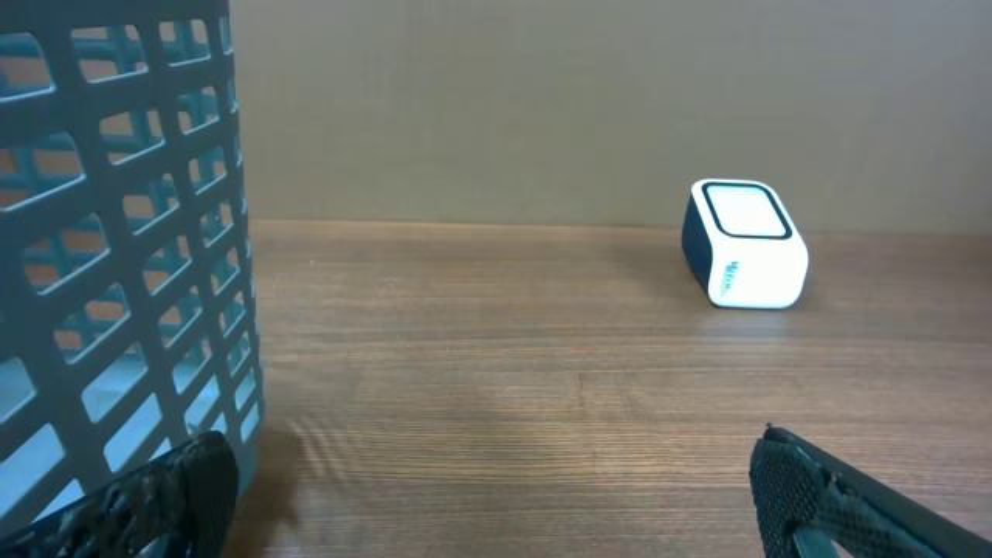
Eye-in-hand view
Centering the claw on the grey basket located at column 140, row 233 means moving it four inches left and one inch up.
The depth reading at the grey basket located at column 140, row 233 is six inches.
